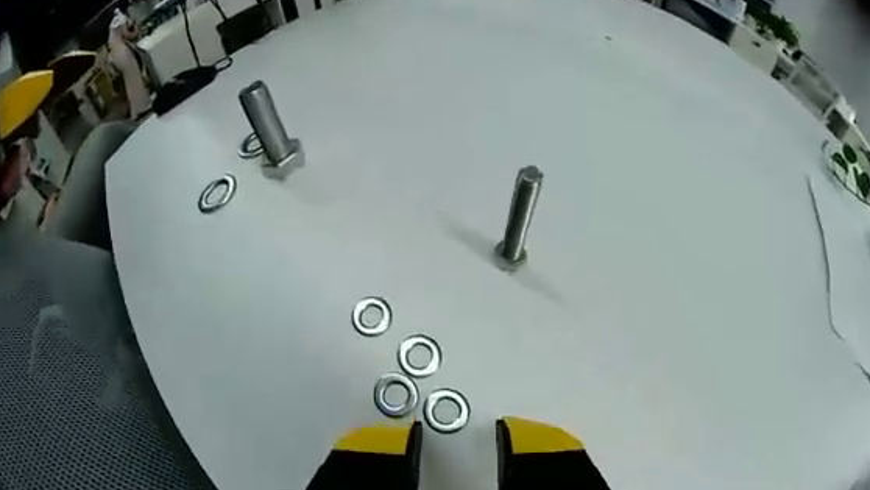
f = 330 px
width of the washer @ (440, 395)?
Roughly 1.9 cm

